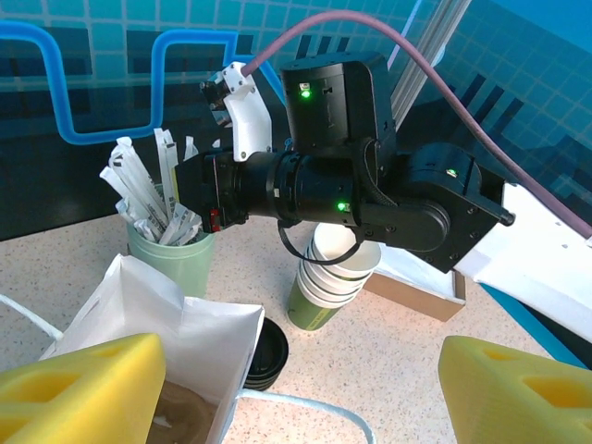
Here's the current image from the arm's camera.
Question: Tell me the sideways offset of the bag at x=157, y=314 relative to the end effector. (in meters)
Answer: left 0.104 m

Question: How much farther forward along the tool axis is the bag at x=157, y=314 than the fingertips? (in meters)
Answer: 0.131 m

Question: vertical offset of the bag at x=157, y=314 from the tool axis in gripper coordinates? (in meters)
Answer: down 0.104 m

